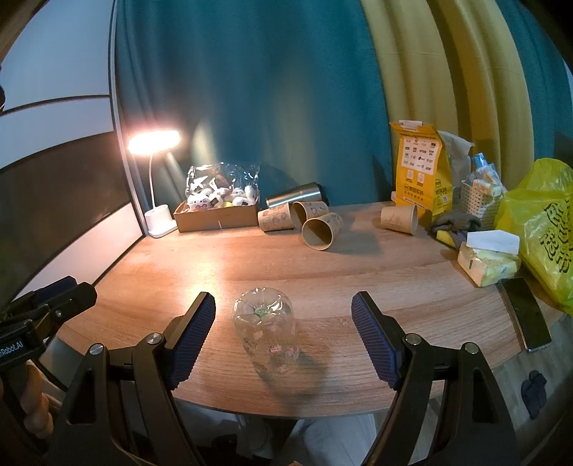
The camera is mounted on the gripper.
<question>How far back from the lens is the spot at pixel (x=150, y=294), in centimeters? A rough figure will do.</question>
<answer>Maybe 39 centimeters.</answer>
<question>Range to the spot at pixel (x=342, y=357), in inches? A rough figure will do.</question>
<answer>Depth: 10 inches.</answer>
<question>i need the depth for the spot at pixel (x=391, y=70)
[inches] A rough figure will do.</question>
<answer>The camera is 19 inches from the spot at pixel (x=391, y=70).</answer>
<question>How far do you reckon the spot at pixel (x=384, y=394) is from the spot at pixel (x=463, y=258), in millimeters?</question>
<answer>About 298 millimeters, straight-line.</answer>
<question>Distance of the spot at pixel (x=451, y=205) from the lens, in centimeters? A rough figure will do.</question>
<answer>Maybe 45 centimeters.</answer>
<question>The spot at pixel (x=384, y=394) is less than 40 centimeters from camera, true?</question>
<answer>Yes.</answer>
